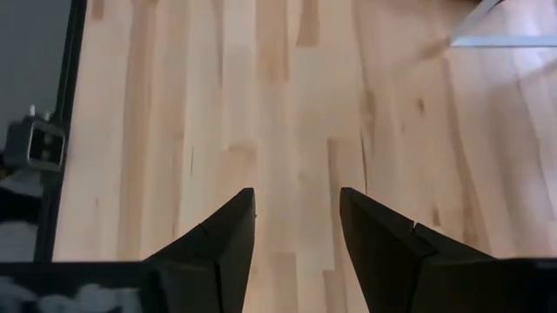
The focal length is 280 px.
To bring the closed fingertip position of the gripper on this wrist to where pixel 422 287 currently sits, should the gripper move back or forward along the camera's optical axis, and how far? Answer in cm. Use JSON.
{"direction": "back", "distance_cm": 5.0}

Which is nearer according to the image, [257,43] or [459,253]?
[459,253]

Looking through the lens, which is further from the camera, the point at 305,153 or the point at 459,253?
the point at 305,153

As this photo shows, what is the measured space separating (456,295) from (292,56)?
36.3 centimetres

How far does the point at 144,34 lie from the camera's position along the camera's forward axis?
37.7 centimetres

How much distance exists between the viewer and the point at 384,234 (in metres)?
0.073

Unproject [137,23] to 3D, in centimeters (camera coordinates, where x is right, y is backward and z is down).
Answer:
(-18.7, -38.1, -17.8)

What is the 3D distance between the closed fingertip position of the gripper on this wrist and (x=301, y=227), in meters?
0.232

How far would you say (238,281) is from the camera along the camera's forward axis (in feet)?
0.255

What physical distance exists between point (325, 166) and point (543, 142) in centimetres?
28.8

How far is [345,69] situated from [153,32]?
0.857 feet

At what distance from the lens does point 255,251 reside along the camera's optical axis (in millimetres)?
323

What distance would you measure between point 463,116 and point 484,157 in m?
0.059

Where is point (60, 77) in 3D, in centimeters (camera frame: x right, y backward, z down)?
(-27.5, -35.7, -9.7)

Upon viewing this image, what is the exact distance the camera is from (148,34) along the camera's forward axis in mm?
377

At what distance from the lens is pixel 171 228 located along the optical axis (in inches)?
12.80

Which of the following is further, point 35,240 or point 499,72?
point 499,72

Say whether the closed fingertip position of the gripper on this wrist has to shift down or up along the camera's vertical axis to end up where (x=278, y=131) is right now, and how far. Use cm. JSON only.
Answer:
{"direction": "up", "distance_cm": 4.7}

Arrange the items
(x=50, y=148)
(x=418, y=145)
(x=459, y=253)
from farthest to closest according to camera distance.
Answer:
(x=418, y=145) > (x=50, y=148) > (x=459, y=253)

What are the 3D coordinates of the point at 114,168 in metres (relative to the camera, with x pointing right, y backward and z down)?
(-0.194, -0.337, 0.017)

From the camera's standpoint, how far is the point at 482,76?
380 mm

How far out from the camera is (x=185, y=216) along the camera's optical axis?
1.078 feet

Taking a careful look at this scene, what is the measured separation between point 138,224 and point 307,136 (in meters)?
0.225

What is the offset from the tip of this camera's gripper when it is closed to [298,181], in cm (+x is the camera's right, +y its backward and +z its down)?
(1.7, -23.3, 1.4)

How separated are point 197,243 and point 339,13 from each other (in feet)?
1.343

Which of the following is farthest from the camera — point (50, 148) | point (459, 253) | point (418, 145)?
point (418, 145)

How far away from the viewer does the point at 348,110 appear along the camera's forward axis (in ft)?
1.193
